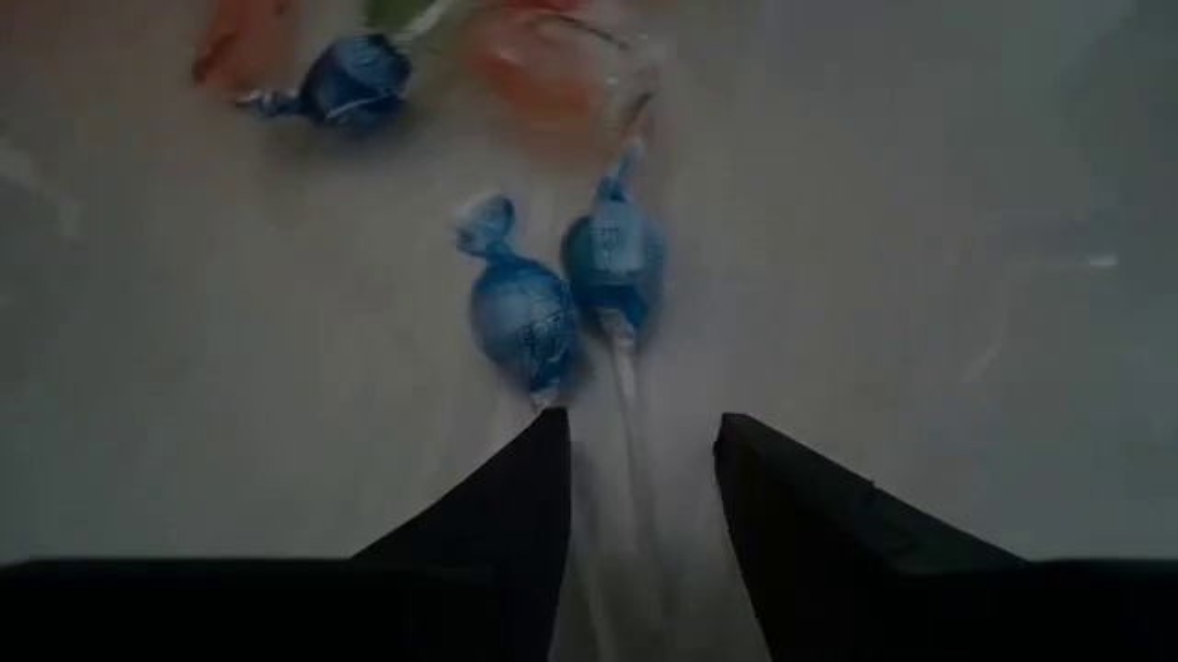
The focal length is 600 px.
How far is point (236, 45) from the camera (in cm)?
16.3
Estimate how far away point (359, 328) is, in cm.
13.4
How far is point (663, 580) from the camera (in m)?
0.11
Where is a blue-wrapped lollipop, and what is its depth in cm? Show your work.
Location: (521, 296)
Opposite edges: (474, 328), (553, 274)
Apparent span = √((553 - 474)² + (328 - 274)²) = 96 px
Physical span ≈ 1.9 cm
Distance from the camera = focal length × physical span / apparent span = 600 × 1.9 / 96 = 11.9 cm
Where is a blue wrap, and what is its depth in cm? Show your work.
Location: (612, 249)
Opposite edges: (561, 259), (660, 234)
Apparent span = √((660 - 561)² + (259 - 234)²) = 102 px
Physical span ≈ 2.1 cm
Distance from the camera = focal length × physical span / apparent span = 600 × 2.1 / 102 = 12.4 cm
